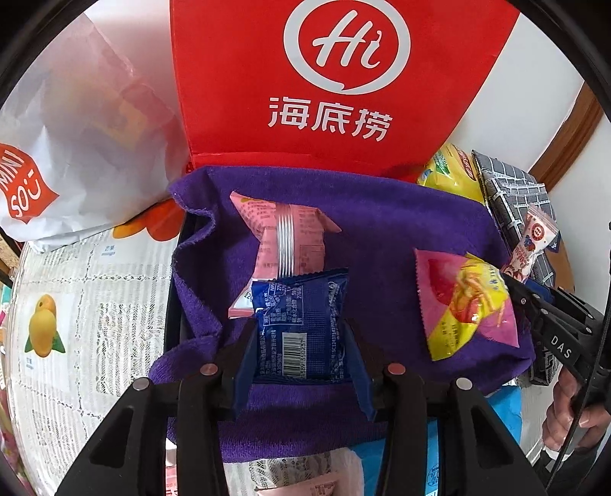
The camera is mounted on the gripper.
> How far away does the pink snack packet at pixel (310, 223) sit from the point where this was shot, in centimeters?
Approx. 12.9 cm.
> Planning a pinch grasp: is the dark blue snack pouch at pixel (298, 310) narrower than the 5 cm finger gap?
Yes.
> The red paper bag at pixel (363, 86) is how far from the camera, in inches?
Approx. 4.9 in.
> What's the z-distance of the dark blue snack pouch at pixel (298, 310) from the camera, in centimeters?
Approx. 10.9 cm.
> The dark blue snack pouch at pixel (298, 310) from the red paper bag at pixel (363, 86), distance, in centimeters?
Approx. 15.4 cm.
